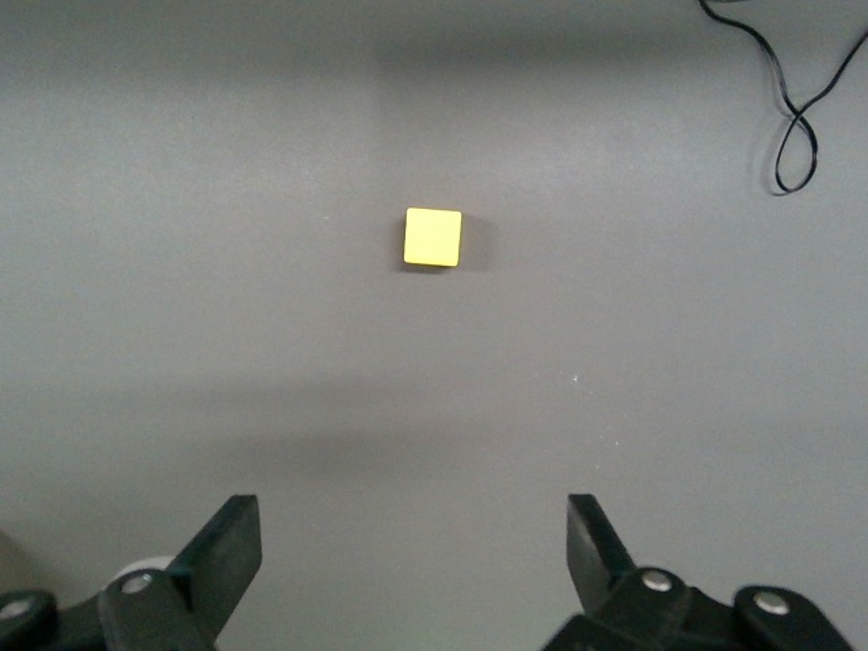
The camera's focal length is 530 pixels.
What's the grasp width for the block?
a) 5 centimeters b) 8 centimeters
a)
